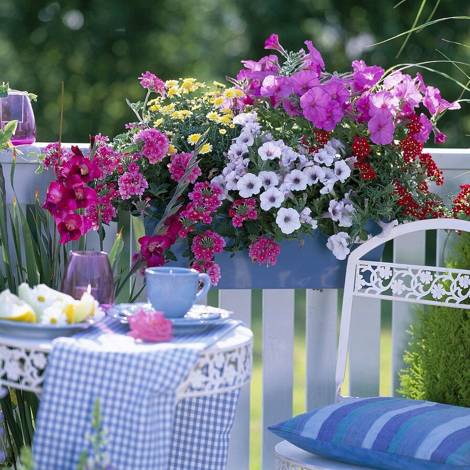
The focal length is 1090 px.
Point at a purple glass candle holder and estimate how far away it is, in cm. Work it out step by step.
Location: (90, 277)
Endpoints: (69, 257), (114, 301)
Size in pixels = √((114 - 69)² + (301 - 257)²) = 63 px
Real size ≈ 11.1 cm
Depth = focal length × real size / size in pixels = 1090 × 11.1 / 63 = 192.0 cm
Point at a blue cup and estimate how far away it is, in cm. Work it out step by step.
Location: (175, 289)
Endpoints: (147, 290), (210, 286)
Size in pixels = √((210 - 147)² + (290 - 286)²) = 63 px
Real size ≈ 11.0 cm
Depth = focal length × real size / size in pixels = 1090 × 11.0 / 63 = 190.3 cm
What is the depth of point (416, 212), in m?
2.44
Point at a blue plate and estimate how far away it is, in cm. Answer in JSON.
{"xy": [31, 327], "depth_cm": 176.5}
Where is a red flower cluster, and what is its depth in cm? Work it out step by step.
Location: (80, 188)
Endpoints: (72, 239), (94, 137)
Size in pixels = √((94 - 72)² + (239 - 137)²) = 104 px
Real size ≈ 19.0 cm
Depth = focal length × real size / size in pixels = 1090 × 19.0 / 104 = 199.1 cm
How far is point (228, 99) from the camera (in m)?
2.47
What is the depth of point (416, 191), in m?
2.46
